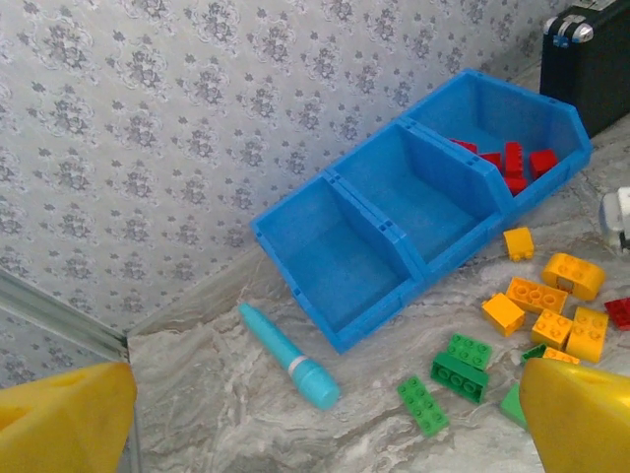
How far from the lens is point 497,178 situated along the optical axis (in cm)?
51.1

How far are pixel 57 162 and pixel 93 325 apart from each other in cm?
32.6

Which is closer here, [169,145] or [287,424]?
[287,424]

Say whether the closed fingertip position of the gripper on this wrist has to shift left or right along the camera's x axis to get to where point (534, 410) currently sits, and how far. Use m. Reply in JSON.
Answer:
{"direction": "right", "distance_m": 0.048}

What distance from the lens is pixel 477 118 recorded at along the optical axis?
2.290 ft

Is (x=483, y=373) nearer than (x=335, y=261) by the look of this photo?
Yes

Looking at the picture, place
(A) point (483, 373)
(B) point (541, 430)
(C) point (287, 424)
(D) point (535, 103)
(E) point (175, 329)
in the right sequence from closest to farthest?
(B) point (541, 430) < (A) point (483, 373) < (C) point (287, 424) < (D) point (535, 103) < (E) point (175, 329)

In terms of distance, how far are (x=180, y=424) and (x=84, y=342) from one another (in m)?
0.26

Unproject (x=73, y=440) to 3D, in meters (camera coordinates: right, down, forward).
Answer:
(-0.047, 0.039, 0.073)

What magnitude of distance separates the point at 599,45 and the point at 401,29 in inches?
11.11

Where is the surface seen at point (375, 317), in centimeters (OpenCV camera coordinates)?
(7.4, 10.8, 51.7)

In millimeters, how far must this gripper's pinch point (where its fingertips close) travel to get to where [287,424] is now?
485

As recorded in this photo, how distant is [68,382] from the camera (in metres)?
0.08

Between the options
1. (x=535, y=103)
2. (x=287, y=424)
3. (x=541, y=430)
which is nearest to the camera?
(x=541, y=430)

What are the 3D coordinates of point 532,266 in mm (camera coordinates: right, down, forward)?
(292, 40, 528)

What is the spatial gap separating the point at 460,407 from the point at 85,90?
614mm

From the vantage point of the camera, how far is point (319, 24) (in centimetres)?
56.7

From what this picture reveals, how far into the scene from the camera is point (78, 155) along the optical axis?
1.755 feet

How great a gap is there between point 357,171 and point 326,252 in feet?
0.49

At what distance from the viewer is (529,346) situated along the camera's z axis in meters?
0.47

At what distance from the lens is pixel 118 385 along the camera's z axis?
88mm

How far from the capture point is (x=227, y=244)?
74.1 cm

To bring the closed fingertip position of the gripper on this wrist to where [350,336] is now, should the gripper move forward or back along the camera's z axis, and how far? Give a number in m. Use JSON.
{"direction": "forward", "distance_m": 0.415}

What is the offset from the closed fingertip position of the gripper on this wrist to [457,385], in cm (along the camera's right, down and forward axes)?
(16.5, 14.5, 37.3)

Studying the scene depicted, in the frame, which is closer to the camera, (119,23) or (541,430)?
(541,430)

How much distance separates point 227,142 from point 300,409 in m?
0.42

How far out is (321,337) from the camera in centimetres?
58.3
